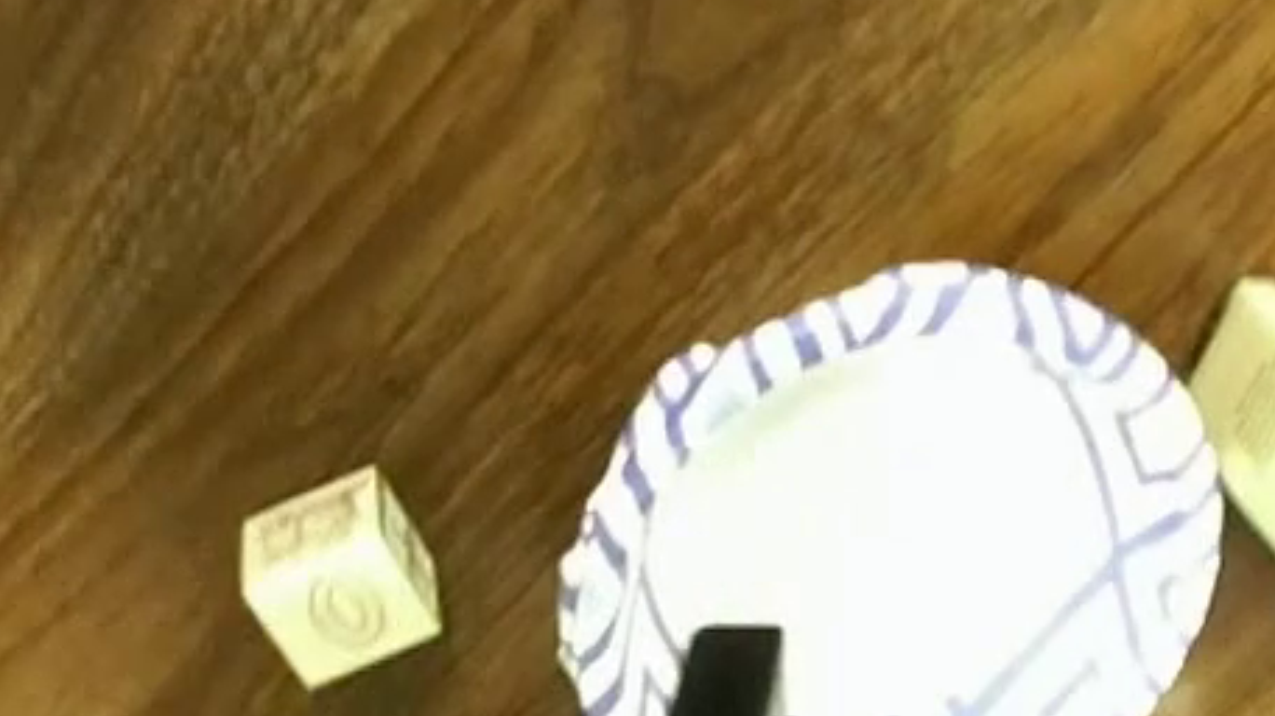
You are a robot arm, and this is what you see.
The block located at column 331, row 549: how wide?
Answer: 36mm.
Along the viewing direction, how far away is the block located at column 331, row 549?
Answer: 421mm.
